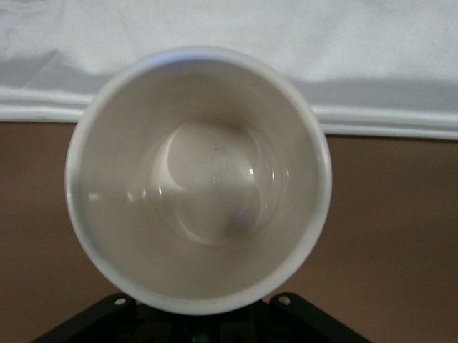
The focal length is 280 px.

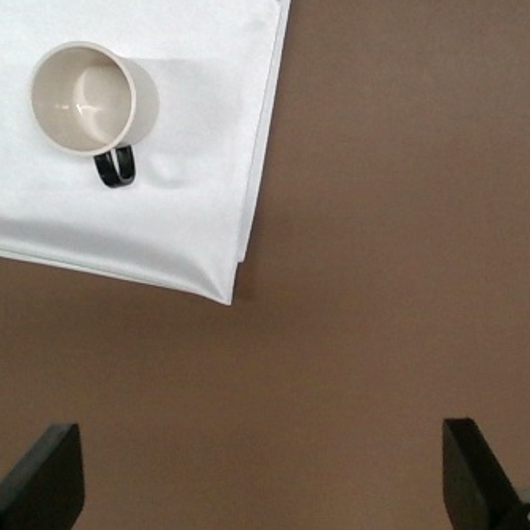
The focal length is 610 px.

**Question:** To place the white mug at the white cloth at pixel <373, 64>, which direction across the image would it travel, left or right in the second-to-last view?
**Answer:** right

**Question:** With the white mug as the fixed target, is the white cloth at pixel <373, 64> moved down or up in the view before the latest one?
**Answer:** down

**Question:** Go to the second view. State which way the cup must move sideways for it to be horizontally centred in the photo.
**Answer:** right

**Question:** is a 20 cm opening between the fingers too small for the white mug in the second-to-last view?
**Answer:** No.

